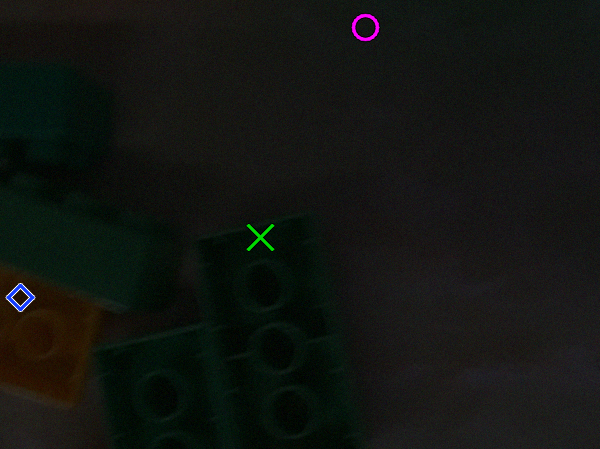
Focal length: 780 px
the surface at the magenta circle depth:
22 cm
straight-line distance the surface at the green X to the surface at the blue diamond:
7 cm
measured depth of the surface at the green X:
20 cm
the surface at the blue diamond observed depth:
21 cm
